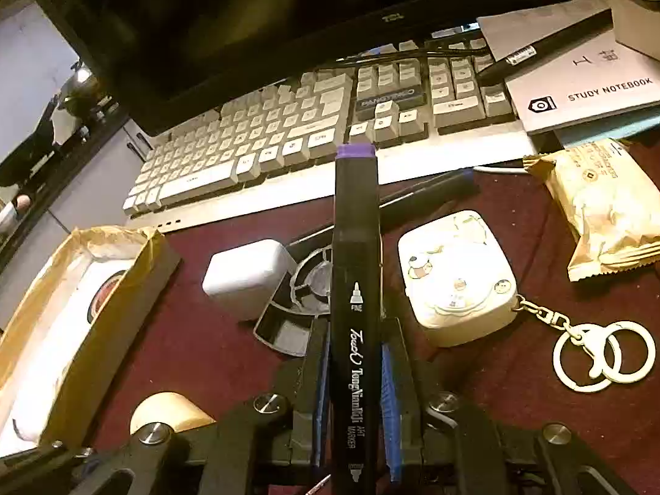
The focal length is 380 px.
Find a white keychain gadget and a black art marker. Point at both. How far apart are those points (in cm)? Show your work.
White keychain gadget: pixel (460, 279), depth ≈ 14.7 cm
Black art marker: pixel (356, 331), depth ≈ 10.1 cm
Difference across the image ≈ 4.4 cm
Depth difference = 14.7 - 10.1 = 4.6 cm
Distance = √(difference across the image² + depth difference²) = √(4.4² + 4.6²) = 6.4 cm
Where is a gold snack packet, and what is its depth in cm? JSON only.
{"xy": [613, 205], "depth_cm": 12.8}
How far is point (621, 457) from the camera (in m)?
0.084
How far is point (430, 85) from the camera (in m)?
0.262
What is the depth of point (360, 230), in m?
0.106
